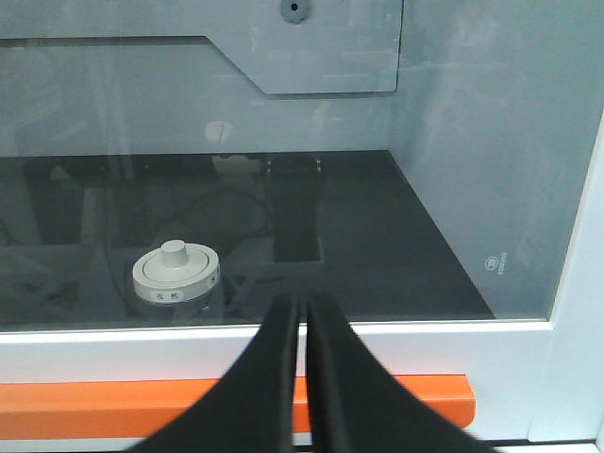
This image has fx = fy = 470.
distance camera to the jar: 43.7 cm
